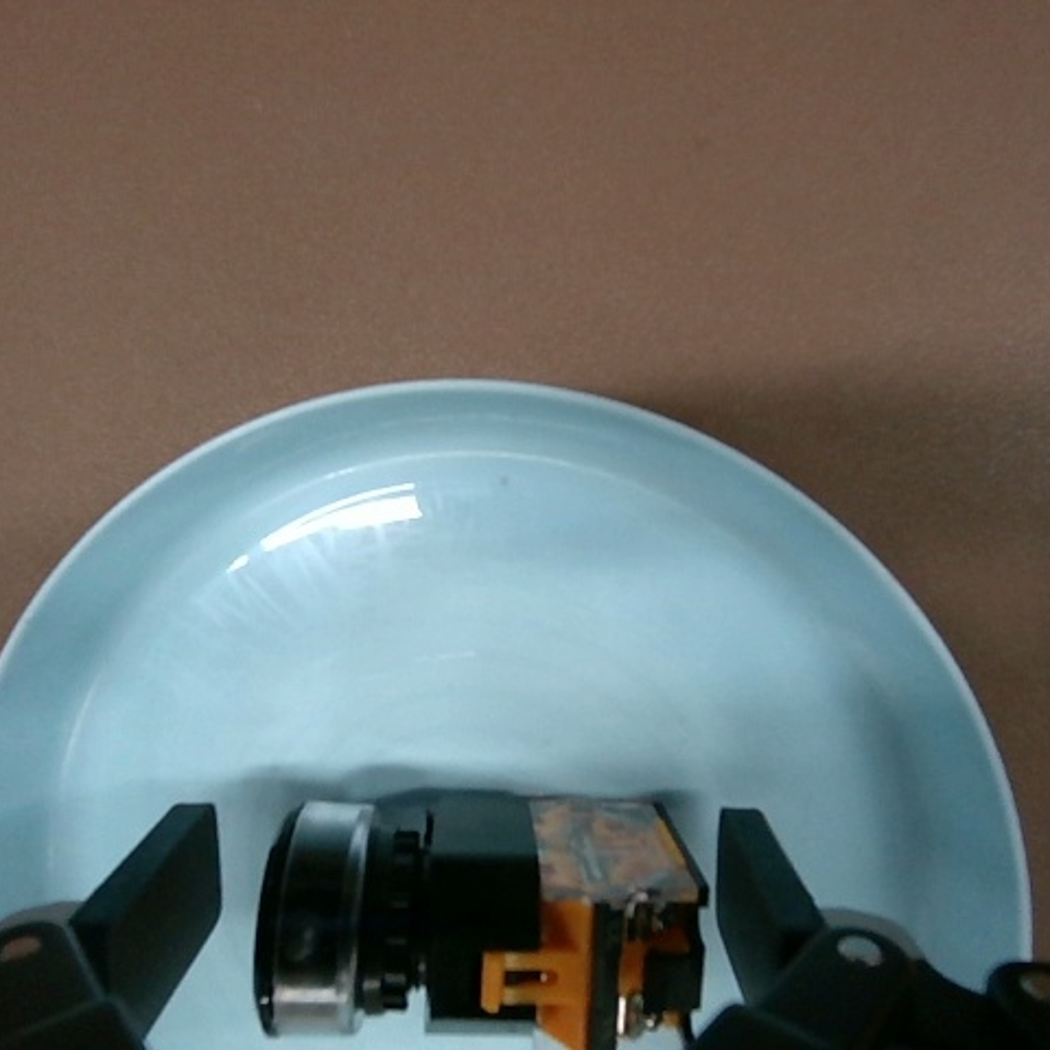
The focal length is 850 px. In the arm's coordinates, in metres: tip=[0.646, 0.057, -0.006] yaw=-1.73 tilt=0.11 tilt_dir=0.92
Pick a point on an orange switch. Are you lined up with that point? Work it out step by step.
Orange switch: at (537, 908)
Going straight down, the gripper lands at: (467, 854)
Offset right in the picture ~ 0.017 m
Offset up in the picture ~ 0.009 m (as if seen from straight overhead; perspective puts the point's pixel below the landing spot)
Picture right, in the arm's axes = (cos(yaw), sin(yaw)) = (cos(-1.73), sin(-1.73)) = (-0.159, -0.987)
Picture up, in the arm's axes = (-sin(yaw), cos(yaw)) = (0.987, -0.159)
Move = offset right * picture right + offset up * picture up = 0.017 * (-0.159, -0.987) + 0.009 * (0.987, -0.159) = (0.006, -0.018) m
New position = tip + move = (0.646, 0.057) + (0.006, -0.018) = (0.652, 0.039) m
Length of the move = sqrt(0.006**2 + (-0.018)**2) = 0.019 m
Lined up (within 0.02 m)? 0.019 < 0.02, so yes
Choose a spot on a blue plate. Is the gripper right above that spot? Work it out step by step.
Blue plate: at (471, 589)
Going straight down, the gripper lands at: (467, 854)
Offset right in the picture ~ 0.004 m
Offset up in the picture ~ 0.053 m
Picture right, in the arm's axes = (cos(yaw), sin(yaw)) = (cos(-1.73), sin(-1.73)) = (-0.159, -0.987)
Picture up, in the arm's axes = (-sin(yaw), cos(yaw)) = (0.987, -0.159)
Move = offset right * picture right + offset up * picture up = 0.004 * (-0.159, -0.987) + 0.053 * (0.987, -0.159) = (0.052, -0.012) m
New position = tip + move = (0.646, 0.057) + (0.052, -0.012) = (0.698, 0.045) m
Length of the move = sqrt(0.052**2 + (-0.012)**2) = 0.053 m
Lined up (within 0.02 m)? 0.053 >= 0.02, so no
